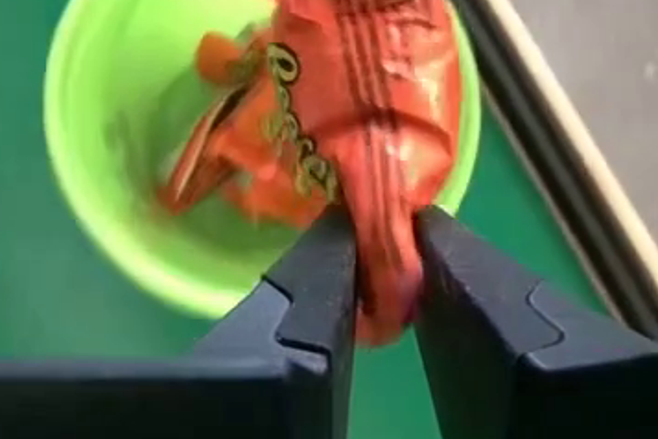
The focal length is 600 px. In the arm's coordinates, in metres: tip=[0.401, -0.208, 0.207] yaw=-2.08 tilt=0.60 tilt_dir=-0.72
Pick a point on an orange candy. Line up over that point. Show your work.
Orange candy: pixel (351, 48)
Where the gripper would land: (298, 262)
Error right in the picture ~ -0.010 m (as if seen from straight overhead; perspective puts the point's pixel right of the landing spot)
Error up in the picture ~ 0.031 m
Picture right, in the arm's axes = (cos(yaw), sin(yaw)) = (cos(-2.08), sin(-2.08)) = (-0.487, -0.873)
Picture up, in the arm's axes = (-sin(yaw), cos(yaw)) = (0.873, -0.487)
Move = error right * picture right + error up * picture up = -0.010 * (-0.487, -0.873) + 0.031 * (0.873, -0.487) = (0.032, -0.006) m
Goal = tip + move = (0.401, -0.208) + (0.032, -0.006) = (0.433, -0.214) m
Length of the move = sqrt(0.032**2 + (-0.006)**2) = 0.033 m
Lined up before the move (within 0.02 m)? 0.033 >= 0.02, so no
